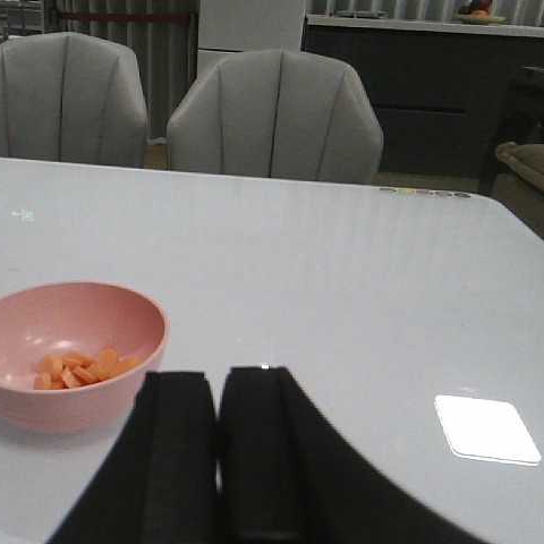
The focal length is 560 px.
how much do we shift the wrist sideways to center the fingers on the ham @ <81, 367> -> Left: 9.2 centimetres
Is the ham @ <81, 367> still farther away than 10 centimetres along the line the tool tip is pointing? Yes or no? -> Yes
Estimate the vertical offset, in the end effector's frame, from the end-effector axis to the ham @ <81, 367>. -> Down: 14.1 centimetres
